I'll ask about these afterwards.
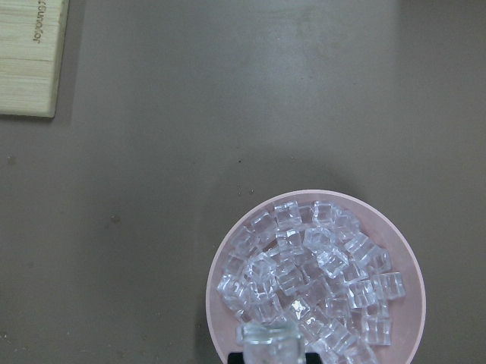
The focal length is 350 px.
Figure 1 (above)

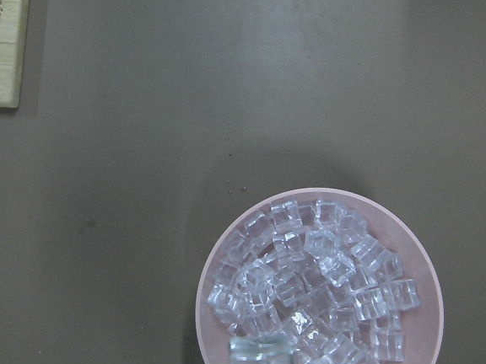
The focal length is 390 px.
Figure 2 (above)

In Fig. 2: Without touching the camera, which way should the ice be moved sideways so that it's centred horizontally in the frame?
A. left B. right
A
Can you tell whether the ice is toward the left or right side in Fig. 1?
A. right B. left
A
